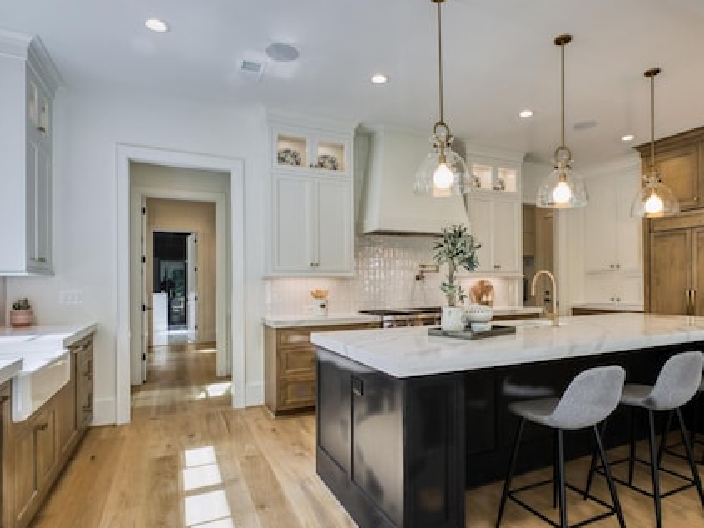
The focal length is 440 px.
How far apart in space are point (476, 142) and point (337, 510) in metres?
4.43

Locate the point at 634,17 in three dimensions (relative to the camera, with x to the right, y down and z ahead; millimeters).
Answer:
(1818, -1571, 2706)

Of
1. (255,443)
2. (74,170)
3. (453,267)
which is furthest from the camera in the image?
(74,170)

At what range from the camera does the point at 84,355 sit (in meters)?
3.66

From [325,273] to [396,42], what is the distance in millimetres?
2336

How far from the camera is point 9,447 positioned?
82.0 inches

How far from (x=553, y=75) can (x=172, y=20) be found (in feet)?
9.39

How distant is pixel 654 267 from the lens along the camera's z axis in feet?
16.3

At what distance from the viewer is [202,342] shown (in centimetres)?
878

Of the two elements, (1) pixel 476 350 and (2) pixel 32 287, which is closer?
(1) pixel 476 350

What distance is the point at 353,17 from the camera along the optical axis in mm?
2915

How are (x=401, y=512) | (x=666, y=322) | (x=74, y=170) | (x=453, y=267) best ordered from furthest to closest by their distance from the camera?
1. (x=74, y=170)
2. (x=666, y=322)
3. (x=453, y=267)
4. (x=401, y=512)

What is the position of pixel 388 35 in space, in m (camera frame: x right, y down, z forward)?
(0.27, -1.57, 3.11)

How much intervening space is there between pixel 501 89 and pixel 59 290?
4.21 meters

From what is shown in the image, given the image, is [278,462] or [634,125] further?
[634,125]

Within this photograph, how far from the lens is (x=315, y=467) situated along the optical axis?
2.96m

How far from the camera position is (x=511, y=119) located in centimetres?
457

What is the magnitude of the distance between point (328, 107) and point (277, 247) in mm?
1458

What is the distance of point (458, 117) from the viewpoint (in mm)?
4583

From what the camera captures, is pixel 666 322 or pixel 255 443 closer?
pixel 666 322

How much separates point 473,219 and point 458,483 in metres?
4.06

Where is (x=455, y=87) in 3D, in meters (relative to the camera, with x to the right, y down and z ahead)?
(0.93, -1.54, 3.88)

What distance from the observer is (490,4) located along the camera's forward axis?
2.68 metres
